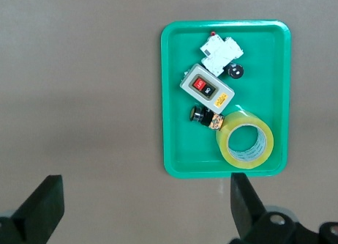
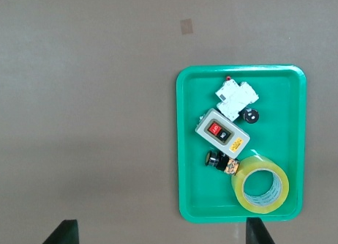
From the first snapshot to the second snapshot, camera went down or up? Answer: up
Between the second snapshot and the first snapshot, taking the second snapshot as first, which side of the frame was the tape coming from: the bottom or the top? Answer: the bottom
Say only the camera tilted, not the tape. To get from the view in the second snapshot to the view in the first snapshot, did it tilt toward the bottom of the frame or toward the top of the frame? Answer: toward the bottom of the frame
